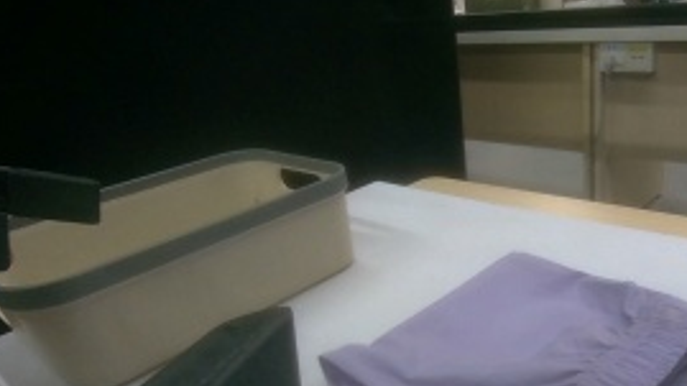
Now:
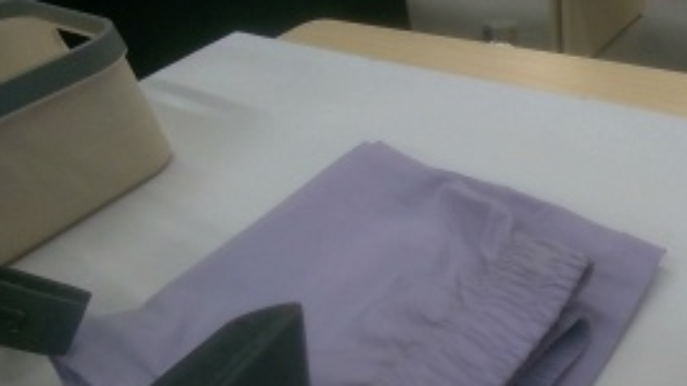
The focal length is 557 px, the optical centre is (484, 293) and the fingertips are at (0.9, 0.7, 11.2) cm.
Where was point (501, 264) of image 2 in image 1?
[643, 318]
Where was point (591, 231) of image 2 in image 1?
out of view
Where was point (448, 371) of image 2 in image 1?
[630, 367]
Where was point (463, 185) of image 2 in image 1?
[598, 278]
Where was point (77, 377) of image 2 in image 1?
[349, 378]
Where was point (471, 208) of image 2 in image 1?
[611, 289]
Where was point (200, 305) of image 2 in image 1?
[421, 342]
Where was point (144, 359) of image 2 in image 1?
[395, 369]
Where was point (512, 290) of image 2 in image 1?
[655, 331]
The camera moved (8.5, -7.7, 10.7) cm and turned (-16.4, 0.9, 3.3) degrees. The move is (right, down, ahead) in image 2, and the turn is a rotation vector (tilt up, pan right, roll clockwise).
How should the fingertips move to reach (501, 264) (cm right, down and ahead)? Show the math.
Match in image 1: (643, 318)
Lens distortion: small
Without the rotation = (643, 318) rotated by (16.4, -0.9, -3.3) degrees = (635, 147)
Shift in x = 635 - 501 = 134 px
Pixels from centre = 635 - 484 = 151 px
Depth = (focal length * move right - pixels from centre * move ahead) / shift = (557 * 8.5 - 151 * 10.7) / 134 = (4734.5 - 1615.7) / 134 = 3118.8 / 134 = 23.3 cm
Right of the camera = (x - centre x) * depth / focal length = (501 - 484) * 23.3 / 557 = 0.7 cm
Down from the camera = (y - centre y) * depth / focal length = (264 - 293) * 23.3 / 557 = -1.2 cm
From the fingertips = (right, down, depth) - fingertips = (0.7, -1.2, 23.3) - (0.9, 0.7, 11.2) = (-0.2, -1.9, 12.1) cm
Between the fingers? no
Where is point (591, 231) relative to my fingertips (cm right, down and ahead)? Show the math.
Match in image 1: out of view, so can't triangulate
Depth: about 27.4 cm
Right of the camera = (x - centre x) * depth / focal length = (591 - 484) * 27.4 / 557 = 5.3 cm
Down from the camera = (y - centre y) * depth / focal length = (231 - 293) * 27.4 / 557 = -3.0 cm
From the fingertips = (right, down, depth) - fingertips = (5.3, -3.0, 27.4) - (0.9, 0.7, 11.2) = (4.4, -3.7, 16.2) cm
Between the fingers? no
